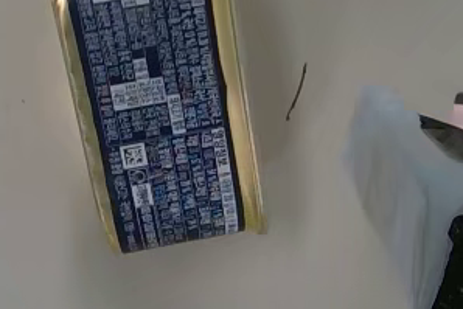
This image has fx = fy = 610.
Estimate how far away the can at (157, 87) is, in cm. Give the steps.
Real size ≈ 5.1 cm
Edge pixels: (73, 100), (243, 75)
Apparent size = sqrt((243 - 73)^2 + (100 - 75)^2) = 172 px
Depth = focal length * real size / apparent size = 610 * 5.1 / 172 = 18.1 cm
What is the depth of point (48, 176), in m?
0.23
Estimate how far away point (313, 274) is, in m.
0.26
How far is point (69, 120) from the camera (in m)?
0.23
